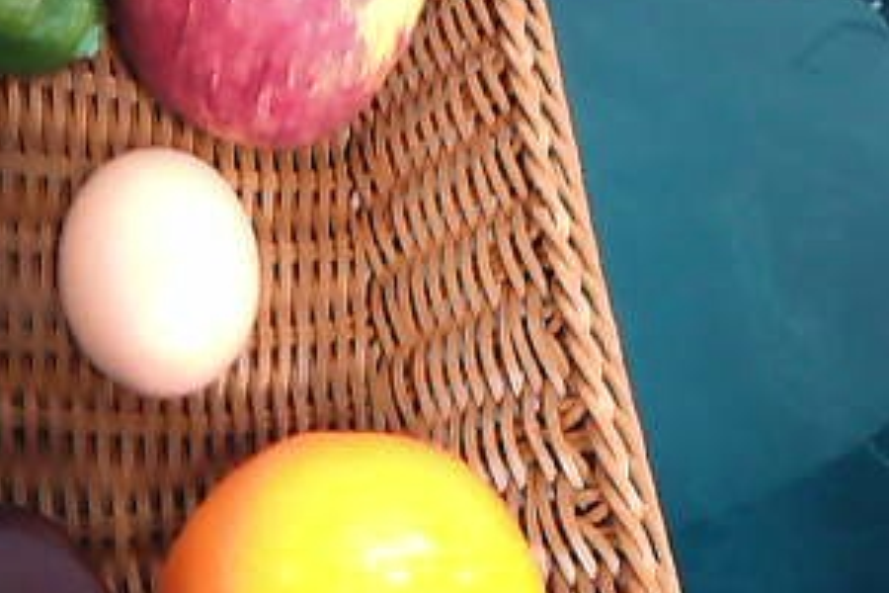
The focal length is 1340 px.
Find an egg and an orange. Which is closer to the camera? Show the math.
Egg: pixel (161, 271), depth ≈ 27.9 cm
Orange: pixel (351, 561), depth ≈ 25.0 cm
Compare the depths: 25.0 < 27.9
Answer: orange
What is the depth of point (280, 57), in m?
0.297
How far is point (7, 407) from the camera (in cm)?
30.0
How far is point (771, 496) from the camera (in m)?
0.375
